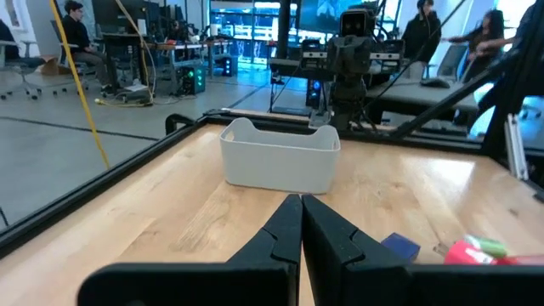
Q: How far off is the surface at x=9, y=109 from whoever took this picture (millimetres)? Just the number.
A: 3451
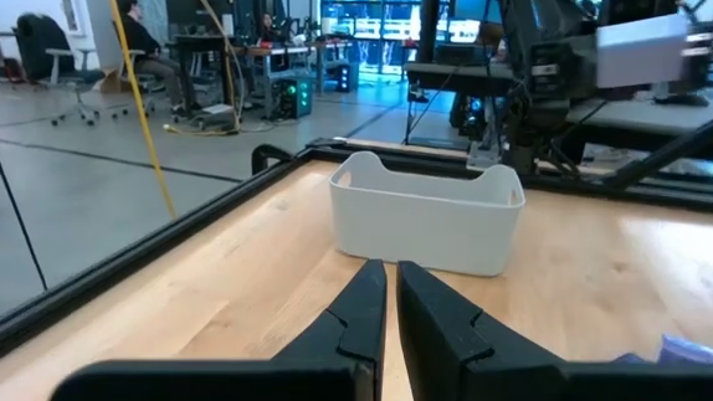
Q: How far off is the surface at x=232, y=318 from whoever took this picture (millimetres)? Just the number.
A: 339
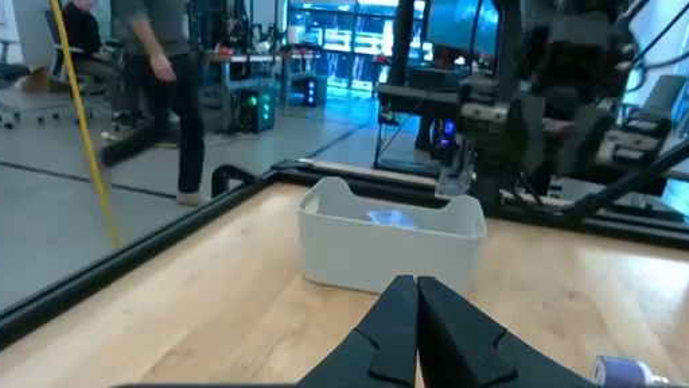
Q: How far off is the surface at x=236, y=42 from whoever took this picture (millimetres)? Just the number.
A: 4448
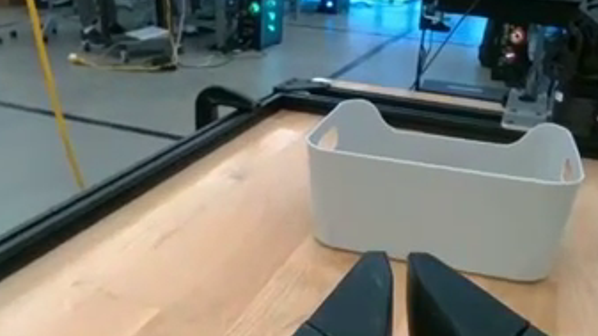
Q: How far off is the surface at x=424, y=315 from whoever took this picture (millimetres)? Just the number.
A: 87
